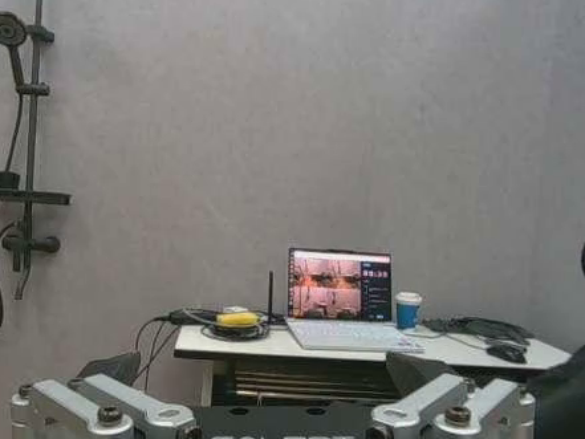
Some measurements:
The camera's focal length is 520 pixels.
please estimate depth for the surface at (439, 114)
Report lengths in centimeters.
It's 192.5 centimeters away.

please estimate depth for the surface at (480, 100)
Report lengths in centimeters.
It's 194.3 centimeters away.

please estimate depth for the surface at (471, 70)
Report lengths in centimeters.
It's 193.6 centimeters away.

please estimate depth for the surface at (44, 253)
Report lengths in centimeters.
It's 174.8 centimeters away.

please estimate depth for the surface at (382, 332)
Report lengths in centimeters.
It's 162.0 centimeters away.

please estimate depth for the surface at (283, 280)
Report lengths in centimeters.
It's 185.7 centimeters away.

